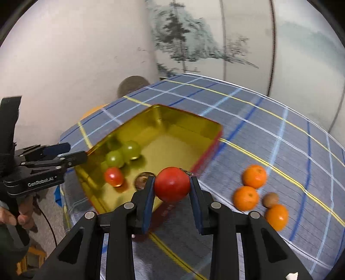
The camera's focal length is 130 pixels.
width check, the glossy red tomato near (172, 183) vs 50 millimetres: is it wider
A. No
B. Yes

A. No

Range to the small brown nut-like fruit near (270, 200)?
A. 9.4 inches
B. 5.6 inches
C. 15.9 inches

B. 5.6 inches

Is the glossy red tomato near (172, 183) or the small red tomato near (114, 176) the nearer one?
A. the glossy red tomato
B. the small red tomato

A. the glossy red tomato

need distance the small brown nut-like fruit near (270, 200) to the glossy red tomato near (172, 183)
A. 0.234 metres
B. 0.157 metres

B. 0.157 metres

